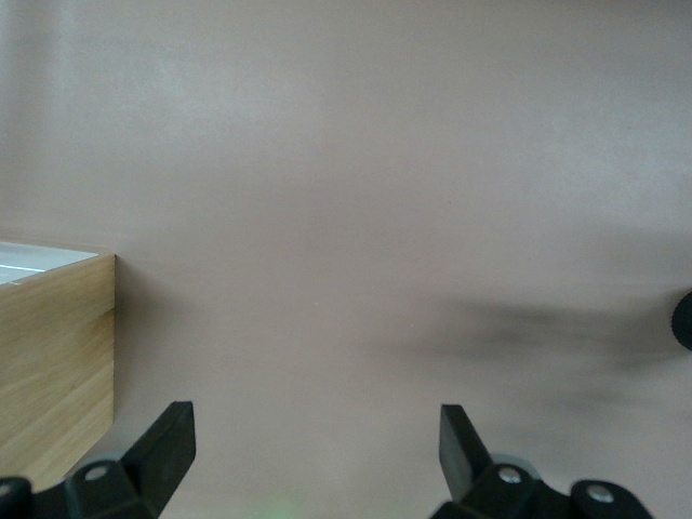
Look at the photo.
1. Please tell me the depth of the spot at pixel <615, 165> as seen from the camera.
Approx. 51.3 centimetres
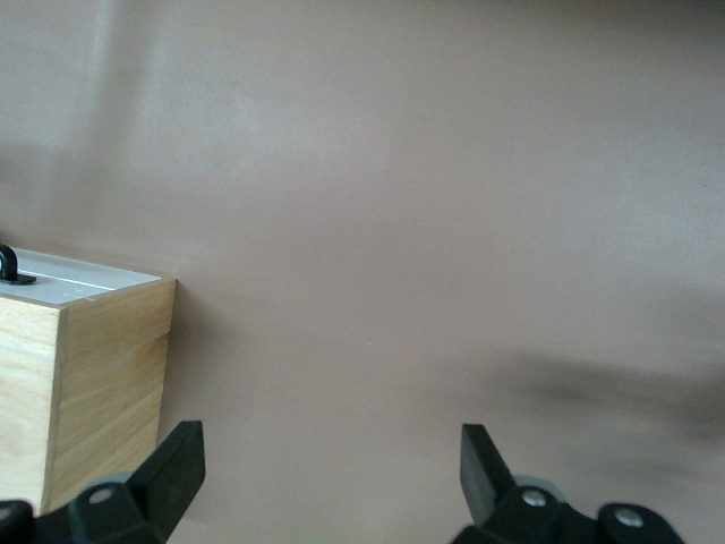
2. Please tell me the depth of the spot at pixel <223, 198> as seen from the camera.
Approx. 56.9 centimetres
